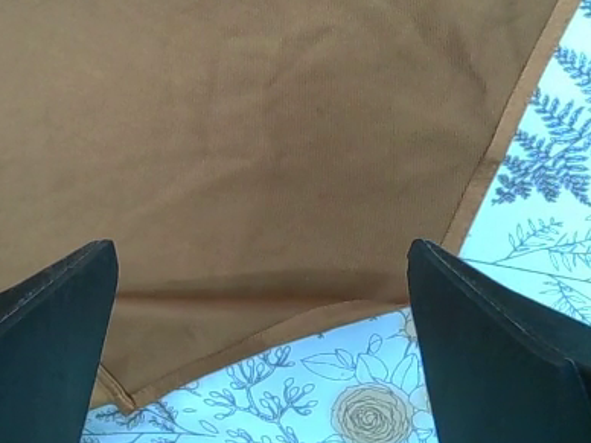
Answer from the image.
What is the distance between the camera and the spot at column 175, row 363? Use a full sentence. The distance from the camera to the spot at column 175, row 363 is 298 mm.
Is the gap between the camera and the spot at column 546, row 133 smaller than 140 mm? No.
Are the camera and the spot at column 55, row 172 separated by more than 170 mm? Yes.
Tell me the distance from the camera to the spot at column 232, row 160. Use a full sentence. In this image, the depth of the spot at column 232, row 160 is roughly 263 mm.
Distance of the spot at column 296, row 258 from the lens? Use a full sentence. Along the camera's viewing axis, the spot at column 296, row 258 is 275 mm out.
